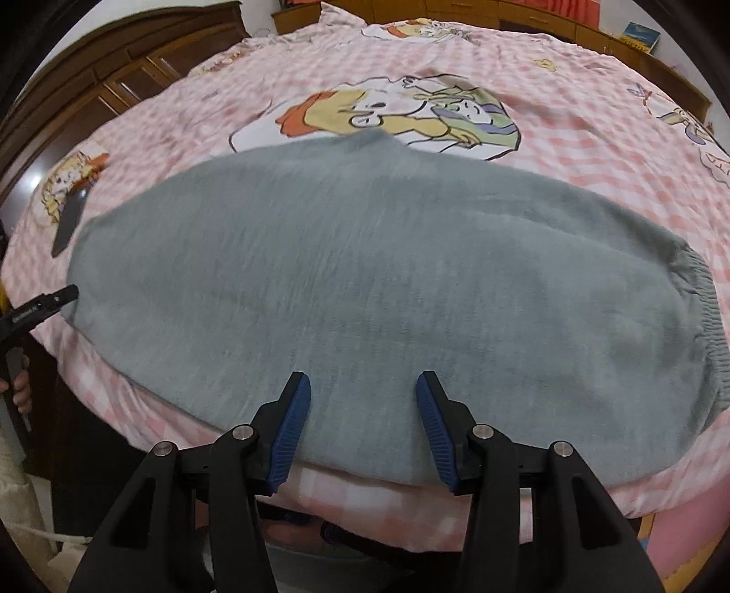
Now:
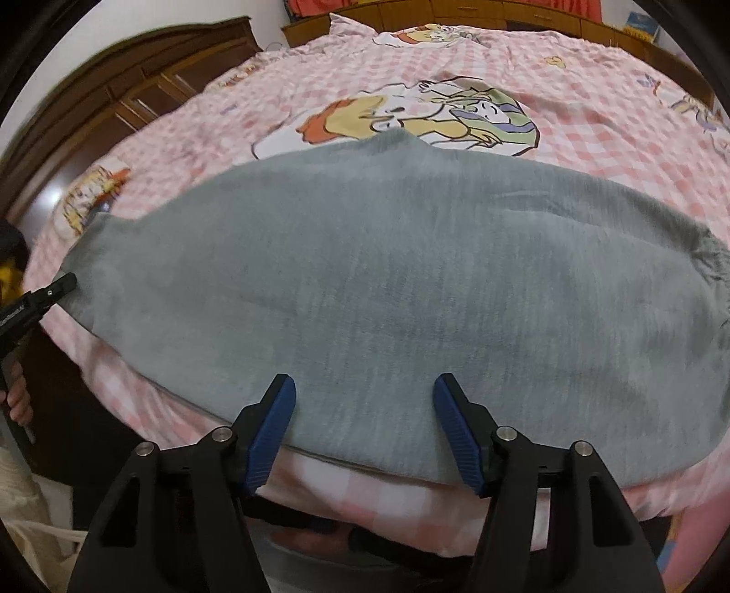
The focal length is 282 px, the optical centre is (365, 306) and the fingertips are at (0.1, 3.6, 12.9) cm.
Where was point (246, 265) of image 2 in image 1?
[219, 261]
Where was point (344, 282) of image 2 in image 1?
[312, 281]
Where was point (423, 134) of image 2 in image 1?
[401, 132]
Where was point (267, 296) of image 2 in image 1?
[238, 293]
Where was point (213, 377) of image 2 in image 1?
[184, 373]
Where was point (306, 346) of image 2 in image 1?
[273, 344]
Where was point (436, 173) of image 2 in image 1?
[411, 174]
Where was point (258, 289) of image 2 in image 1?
[230, 286]
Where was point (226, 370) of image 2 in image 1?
[197, 366]
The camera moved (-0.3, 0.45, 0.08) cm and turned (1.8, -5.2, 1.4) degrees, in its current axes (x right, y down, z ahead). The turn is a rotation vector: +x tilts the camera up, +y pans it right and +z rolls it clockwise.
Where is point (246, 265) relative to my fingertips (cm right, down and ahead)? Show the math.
Same point in image 1: (219, 261)
Lens distortion: too large to triangulate
Depth by eye ≈ 16.0 cm
Right of the camera ≈ -7.3 cm
Down from the camera ≈ -2.5 cm
From the fingertips = (right, down, depth) - fingertips = (-7.3, -2.5, 16.0) - (0.1, 3.6, 12.9) = (-7.4, -6.1, 3.1) cm
If I closed now, would that point be between the fingertips? no
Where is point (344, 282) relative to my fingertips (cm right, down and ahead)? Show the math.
Same point in image 1: (312, 281)
Lens distortion: small
With the camera's turn undone = (312, 281) rotated by (-1.8, 5.2, -1.4) degrees = (338, 291)
Disparity in y = 291 - 282 = 9 px, too small to triangulate
Depth by eye ≈ 13.9 cm
Right of the camera = (x - centre x) · depth / focal length = (344 - 365) · 13.9 / 282 = -1.0 cm
Down from the camera = (y - centre y) · depth / focal length = (282 - 306) · 13.9 / 282 = -1.2 cm
From the fingertips = (right, down, depth) - fingertips = (-1.0, -1.2, 13.9) - (0.1, 3.6, 12.9) = (-1.1, -4.8, 1.0) cm
If I closed now, would that point be between the fingertips? no
